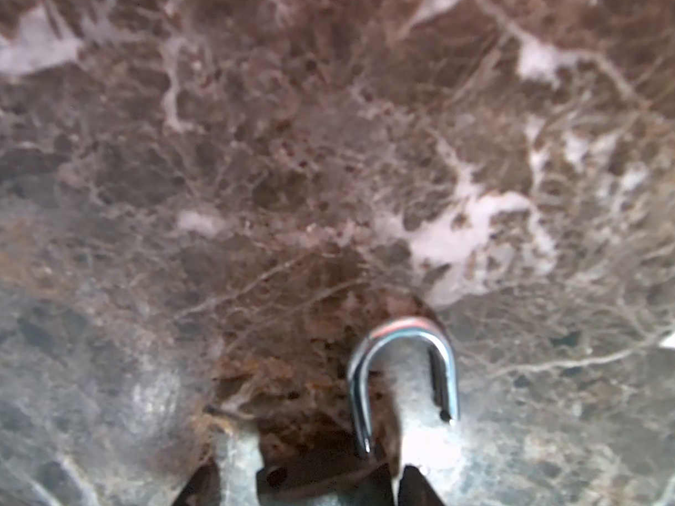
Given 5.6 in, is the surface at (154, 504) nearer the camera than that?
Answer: yes
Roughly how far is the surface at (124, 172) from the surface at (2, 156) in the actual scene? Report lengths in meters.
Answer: around 0.023 m
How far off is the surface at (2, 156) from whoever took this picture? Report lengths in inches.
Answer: around 2.7 in
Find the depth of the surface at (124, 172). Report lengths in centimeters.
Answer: around 7.3 cm
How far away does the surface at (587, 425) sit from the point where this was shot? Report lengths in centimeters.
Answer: around 10.2 cm
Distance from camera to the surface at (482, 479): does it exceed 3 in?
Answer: yes
